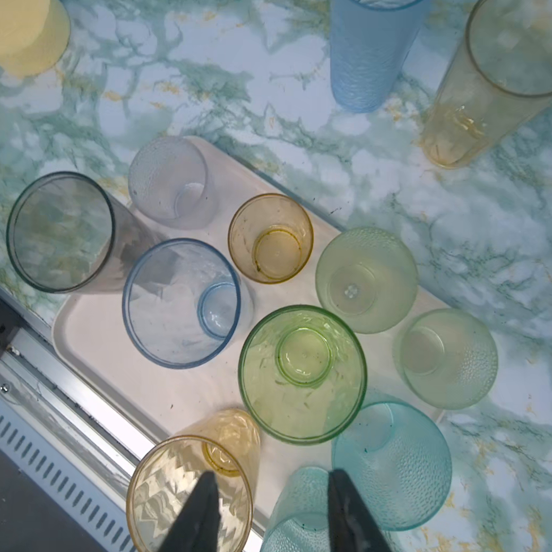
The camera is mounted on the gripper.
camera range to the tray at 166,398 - 37.6 centimetres.
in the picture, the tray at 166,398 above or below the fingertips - Above.
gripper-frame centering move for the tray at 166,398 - Left: 10.6 centimetres, down: 18.1 centimetres.
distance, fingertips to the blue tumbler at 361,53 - 30.7 centimetres.
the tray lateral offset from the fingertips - Left: 10.6 centimetres.
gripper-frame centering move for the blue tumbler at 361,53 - Right: 7.7 centimetres, up: 11.5 centimetres.
